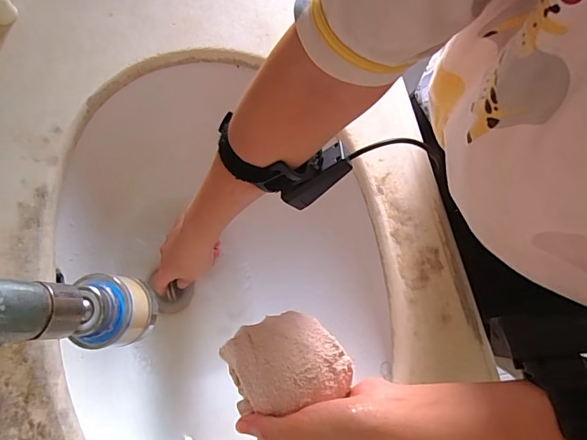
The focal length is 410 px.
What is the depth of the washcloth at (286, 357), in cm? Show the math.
Endpoints: (233, 383), (344, 348)
True size ~ 9.8 cm
Size in the image = sqrt((344 - 233)**2 + (383 - 348)**2) = 116 px
Depth = focal length * true size / size in the image = 410 * 9.8 / 116 = 34.6 cm
